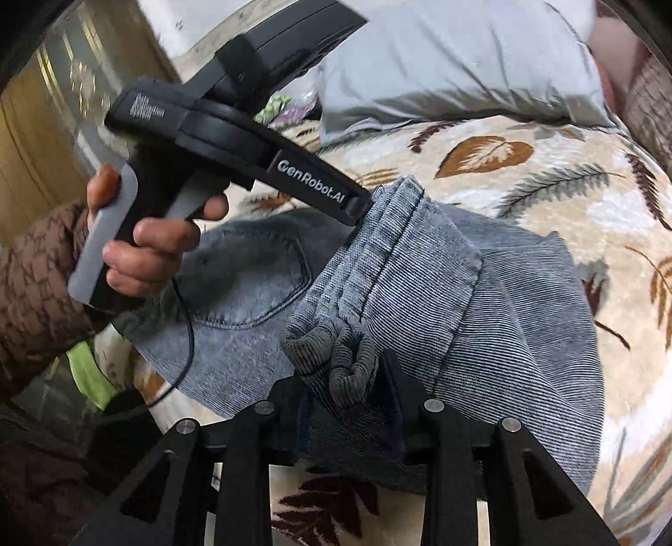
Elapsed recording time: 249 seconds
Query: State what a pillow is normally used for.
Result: A pillow is normally used to support the head while resting or sleeping.
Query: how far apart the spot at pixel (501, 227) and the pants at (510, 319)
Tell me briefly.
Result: 87 millimeters or so.
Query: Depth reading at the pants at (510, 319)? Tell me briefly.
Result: It's roughly 116 millimeters from the lens.
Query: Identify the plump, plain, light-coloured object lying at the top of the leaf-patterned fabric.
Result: It is a pillow.
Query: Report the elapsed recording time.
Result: The elapsed recording time is 249 seconds.
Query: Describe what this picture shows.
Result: A hand holds a black and grey GenRobot.AI gripper device over grey denim-like clothing on a bed with leaf-patterned bedding and a pillow, while black gripper jaws in the foreground hold part of the clothing.
